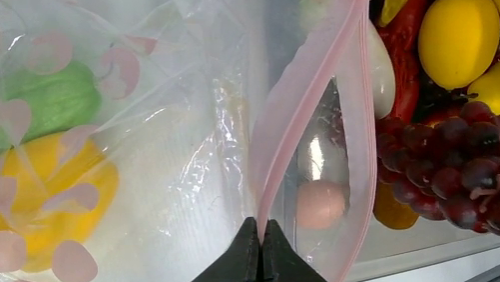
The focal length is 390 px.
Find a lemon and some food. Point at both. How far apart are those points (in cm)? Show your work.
Lemon: at (459, 35), depth ~ 33.2 cm
Food: at (499, 188), depth ~ 20.9 cm
Gap across the image ~ 13.4 cm
Depth gap = 33.2 - 20.9 = 12.3 cm
Straight-line distance = sqrt(gap across the image**2 + depth gap**2) = sqrt(13.4**2 + 12.3**2) = 18.2 cm
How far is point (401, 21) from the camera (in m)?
0.359
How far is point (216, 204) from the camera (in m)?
0.354
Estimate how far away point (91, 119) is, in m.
0.288
